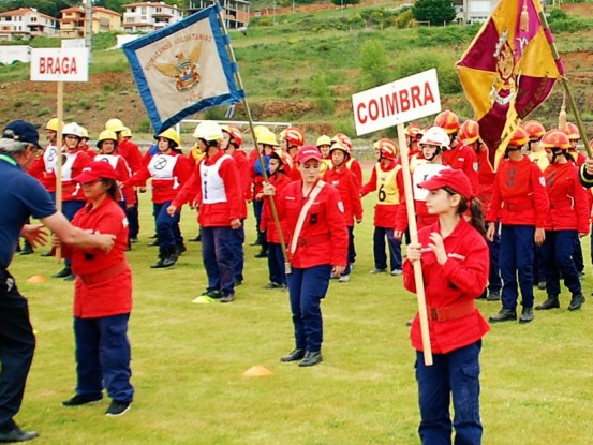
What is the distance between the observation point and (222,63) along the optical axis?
36.1 feet

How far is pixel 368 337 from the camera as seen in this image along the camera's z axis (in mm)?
10205

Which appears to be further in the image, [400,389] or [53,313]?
[53,313]

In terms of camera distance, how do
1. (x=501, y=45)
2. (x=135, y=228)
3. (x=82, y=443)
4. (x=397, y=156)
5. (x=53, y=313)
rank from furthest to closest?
(x=135, y=228) > (x=397, y=156) > (x=53, y=313) > (x=501, y=45) > (x=82, y=443)

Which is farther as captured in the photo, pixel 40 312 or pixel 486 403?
pixel 40 312

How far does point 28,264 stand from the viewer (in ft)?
54.1

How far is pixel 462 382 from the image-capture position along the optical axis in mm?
5676

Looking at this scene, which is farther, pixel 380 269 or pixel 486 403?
pixel 380 269

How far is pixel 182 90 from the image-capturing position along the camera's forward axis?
451 inches

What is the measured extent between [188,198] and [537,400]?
7.37m

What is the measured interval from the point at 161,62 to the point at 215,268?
3088mm

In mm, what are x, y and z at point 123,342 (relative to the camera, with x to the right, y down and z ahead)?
(-1379, 964, 7883)

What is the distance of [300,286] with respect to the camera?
29.7 feet

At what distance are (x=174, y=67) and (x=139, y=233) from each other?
971 cm

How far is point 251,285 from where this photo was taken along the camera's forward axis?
13986 millimetres

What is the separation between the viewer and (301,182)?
922 cm

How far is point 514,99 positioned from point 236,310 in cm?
492

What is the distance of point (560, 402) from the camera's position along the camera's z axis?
7.42 meters

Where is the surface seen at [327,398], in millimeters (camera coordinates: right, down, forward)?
(280, 1478, 7894)

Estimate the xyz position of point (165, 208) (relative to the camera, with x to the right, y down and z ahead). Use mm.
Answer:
(-2111, -254, 15534)

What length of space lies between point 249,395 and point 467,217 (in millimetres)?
3115

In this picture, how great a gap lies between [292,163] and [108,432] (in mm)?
6842

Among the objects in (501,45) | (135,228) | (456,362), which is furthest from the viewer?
(135,228)
